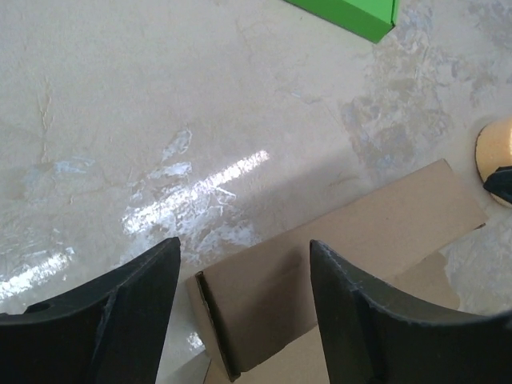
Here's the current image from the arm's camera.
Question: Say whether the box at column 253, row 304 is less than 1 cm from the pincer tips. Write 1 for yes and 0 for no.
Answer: 0

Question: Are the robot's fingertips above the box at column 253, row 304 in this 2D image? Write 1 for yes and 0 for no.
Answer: 1

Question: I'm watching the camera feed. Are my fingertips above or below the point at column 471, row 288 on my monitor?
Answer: above

